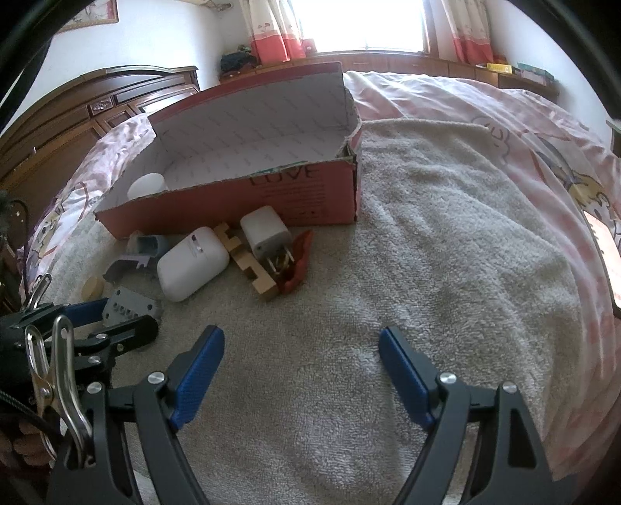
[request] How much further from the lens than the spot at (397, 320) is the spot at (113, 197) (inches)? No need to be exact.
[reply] 4 in
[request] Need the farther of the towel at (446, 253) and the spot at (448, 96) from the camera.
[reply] The spot at (448, 96)
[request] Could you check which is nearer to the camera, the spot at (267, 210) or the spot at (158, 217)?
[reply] The spot at (267, 210)
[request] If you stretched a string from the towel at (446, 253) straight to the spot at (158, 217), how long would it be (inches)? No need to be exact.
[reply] 9 in
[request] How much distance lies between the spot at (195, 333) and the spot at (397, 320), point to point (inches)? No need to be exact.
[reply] 5 in
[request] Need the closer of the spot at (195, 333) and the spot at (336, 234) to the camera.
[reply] The spot at (195, 333)
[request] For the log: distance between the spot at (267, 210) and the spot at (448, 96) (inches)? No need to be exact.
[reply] 15 in
